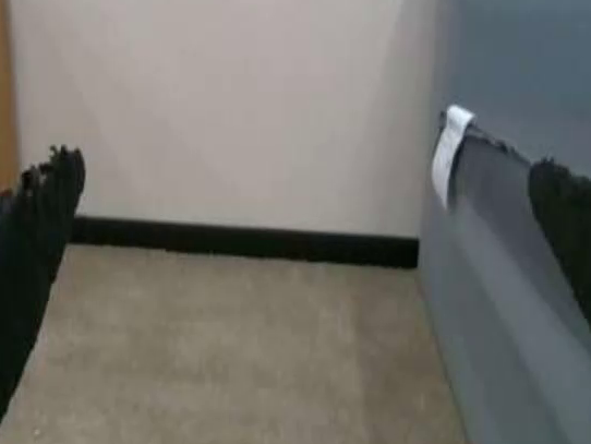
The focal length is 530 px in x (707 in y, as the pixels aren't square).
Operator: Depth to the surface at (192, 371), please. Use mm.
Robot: 785 millimetres.
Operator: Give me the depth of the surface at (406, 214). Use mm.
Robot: 1088 millimetres.
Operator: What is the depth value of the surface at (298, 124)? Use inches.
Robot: 41.3 inches.
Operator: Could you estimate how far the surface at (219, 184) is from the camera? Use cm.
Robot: 108.0 centimetres.
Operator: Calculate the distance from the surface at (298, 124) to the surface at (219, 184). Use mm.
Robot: 185 millimetres.
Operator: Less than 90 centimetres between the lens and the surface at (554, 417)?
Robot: Yes.
